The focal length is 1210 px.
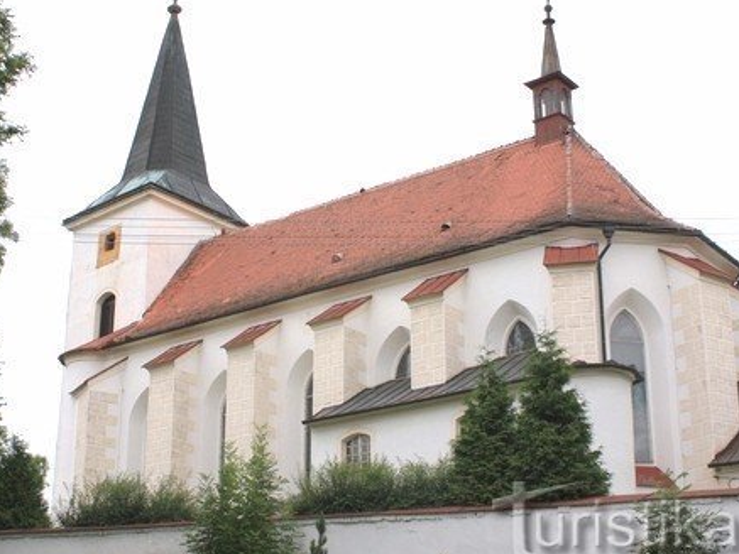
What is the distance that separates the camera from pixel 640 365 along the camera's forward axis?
23.5 m

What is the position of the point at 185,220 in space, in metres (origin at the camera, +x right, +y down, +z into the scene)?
(-5.42, -1.67, 35.52)

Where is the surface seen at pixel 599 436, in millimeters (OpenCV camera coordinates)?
(3776, 2624, 19852)

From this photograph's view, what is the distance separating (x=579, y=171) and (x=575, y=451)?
384 inches

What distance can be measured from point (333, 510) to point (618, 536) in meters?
4.38

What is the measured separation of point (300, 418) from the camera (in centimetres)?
2741

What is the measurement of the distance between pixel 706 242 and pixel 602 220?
272 centimetres

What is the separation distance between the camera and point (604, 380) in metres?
20.3

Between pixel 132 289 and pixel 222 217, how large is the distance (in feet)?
12.6

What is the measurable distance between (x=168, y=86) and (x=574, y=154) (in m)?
16.5

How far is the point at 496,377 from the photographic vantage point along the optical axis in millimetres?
18536

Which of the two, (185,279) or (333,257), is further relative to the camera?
(185,279)

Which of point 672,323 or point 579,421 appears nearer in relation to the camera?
point 579,421

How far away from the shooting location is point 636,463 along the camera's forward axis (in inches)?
887

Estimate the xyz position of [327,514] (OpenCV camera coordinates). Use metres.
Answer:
(-0.59, 3.34, 16.98)

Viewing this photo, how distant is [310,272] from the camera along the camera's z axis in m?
28.4

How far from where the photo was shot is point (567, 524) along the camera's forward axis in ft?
49.3

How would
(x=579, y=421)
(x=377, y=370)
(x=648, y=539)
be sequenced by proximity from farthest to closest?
(x=377, y=370) > (x=579, y=421) > (x=648, y=539)

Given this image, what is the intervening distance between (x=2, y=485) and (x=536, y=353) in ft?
36.1

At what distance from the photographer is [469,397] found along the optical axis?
1905 centimetres

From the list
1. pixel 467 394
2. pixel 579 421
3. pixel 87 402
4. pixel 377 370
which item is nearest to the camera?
pixel 579 421

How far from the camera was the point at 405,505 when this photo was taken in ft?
56.7

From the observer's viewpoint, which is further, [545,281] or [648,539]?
[545,281]
